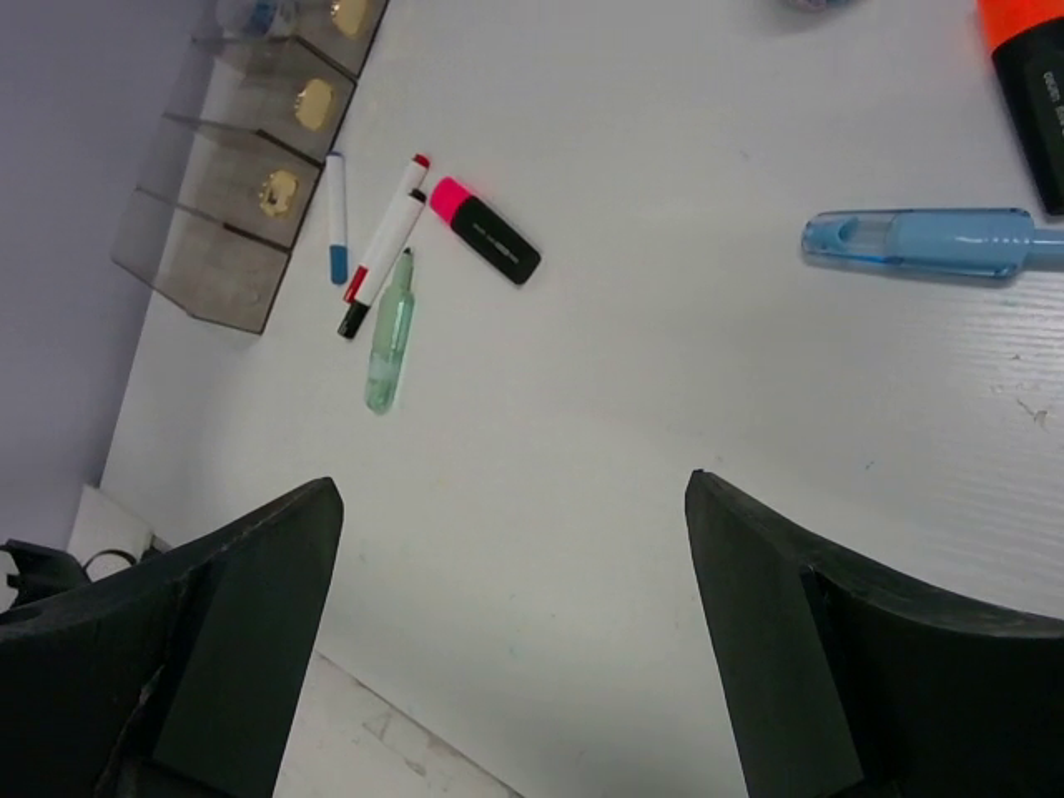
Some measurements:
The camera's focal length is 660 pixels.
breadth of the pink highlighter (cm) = 2.6
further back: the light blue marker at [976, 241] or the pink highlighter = pink highlighter
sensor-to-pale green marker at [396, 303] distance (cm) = 45.5
